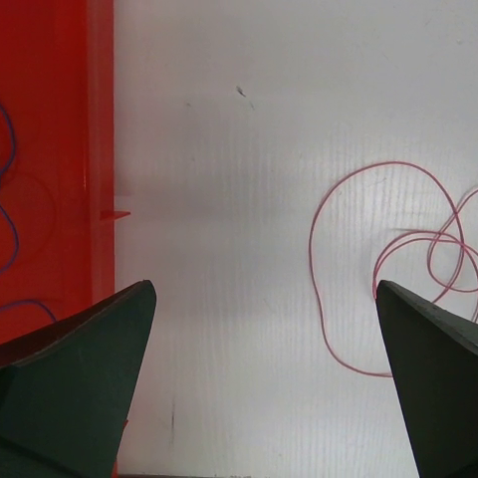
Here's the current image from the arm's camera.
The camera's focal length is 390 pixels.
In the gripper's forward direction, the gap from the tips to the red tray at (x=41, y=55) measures 0.16 meters.
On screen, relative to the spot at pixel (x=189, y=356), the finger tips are higher.
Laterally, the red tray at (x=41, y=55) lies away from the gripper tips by 0.14 meters to the left.
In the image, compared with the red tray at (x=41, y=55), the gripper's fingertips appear lower.
